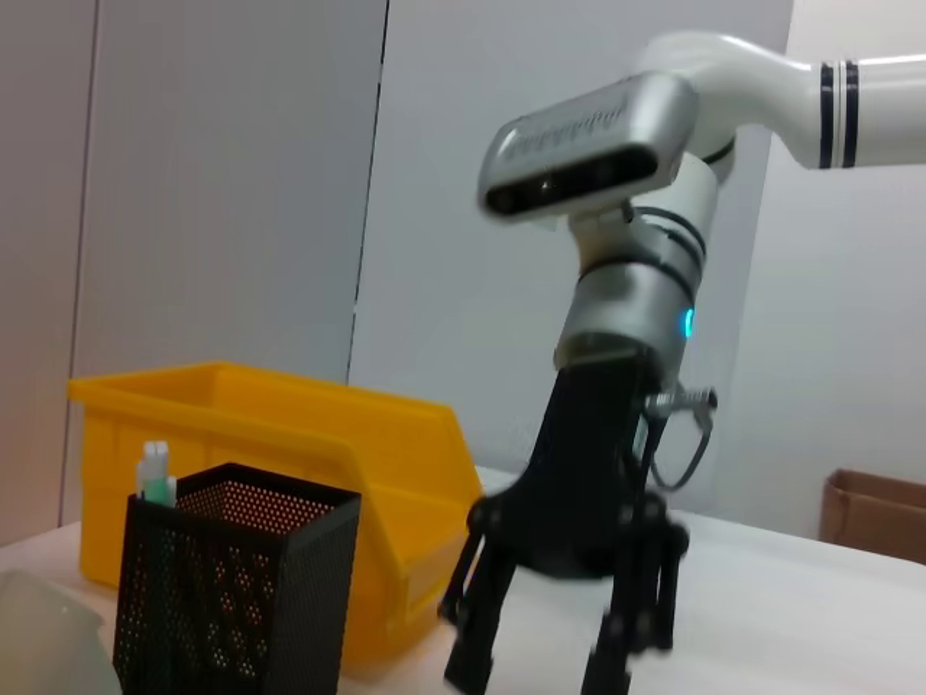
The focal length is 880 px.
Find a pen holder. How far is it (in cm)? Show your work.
Position in the image: (236, 579)
Opposite edges: (122, 573), (348, 595)
Span in the image = √((348 - 122)² + (595 - 573)²) = 227 px
Real span ≈ 9.5 cm
Distance = focal length · real span / span in the image = 880 · 9.5 / 227 = 36.8 cm
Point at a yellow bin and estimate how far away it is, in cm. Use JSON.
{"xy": [394, 449], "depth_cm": 57.4}
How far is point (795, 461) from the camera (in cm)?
257.6
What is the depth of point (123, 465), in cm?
49.9
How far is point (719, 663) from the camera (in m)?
0.523
